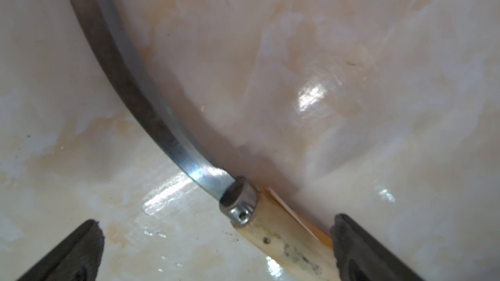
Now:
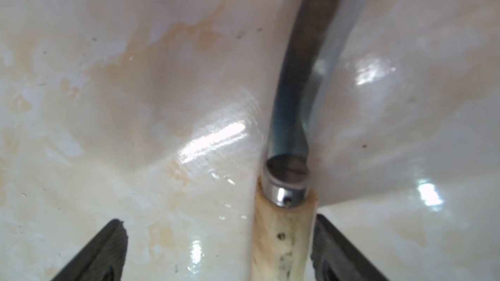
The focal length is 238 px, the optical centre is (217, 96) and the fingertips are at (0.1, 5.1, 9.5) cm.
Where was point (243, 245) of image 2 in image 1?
out of view
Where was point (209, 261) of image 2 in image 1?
out of view
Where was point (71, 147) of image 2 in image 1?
[11, 232]
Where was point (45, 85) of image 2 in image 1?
out of view
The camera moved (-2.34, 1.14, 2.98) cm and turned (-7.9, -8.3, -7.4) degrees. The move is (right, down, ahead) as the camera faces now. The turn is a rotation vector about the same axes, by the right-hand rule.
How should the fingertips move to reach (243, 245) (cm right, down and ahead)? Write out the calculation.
Match in image 1: out of view, so can't triangulate
Estimated depth: about 12.5 cm
Right of the camera: about 1.4 cm
Down from the camera: about 7.3 cm
Offset = (right, down, depth) - fingertips = (1.4, 7.3, 12.5) - (0.1, 5.1, 9.5) = (1.3, 2.2, 3.0) cm
Between the fingers? no
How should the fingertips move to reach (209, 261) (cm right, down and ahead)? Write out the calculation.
Match in image 1: out of view, so can't triangulate
Estimated depth: about 13.7 cm
Right of the camera: about -0.5 cm
Down from the camera: about 8.9 cm
Offset = (right, down, depth) - fingertips = (-0.5, 8.9, 13.7) - (0.1, 5.1, 9.5) = (-0.6, 3.8, 4.2) cm
Between the fingers? no
